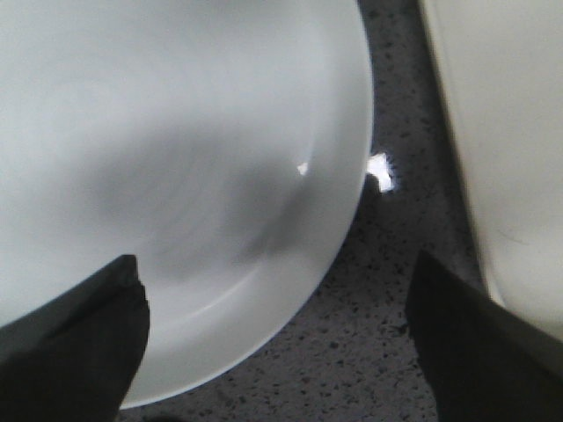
If you stretched a string from the point at (522, 39) straight to the point at (378, 105), how long would it be? Roughly is fine. Don't use digits. -> five centimetres
What distance separates the point at (522, 39) from the camera? Roughly is fine. Don't use digits. -> fourteen centimetres
The point at (354, 62) is how far from the camera? Roughly is fine. Don't use digits. -> fourteen centimetres
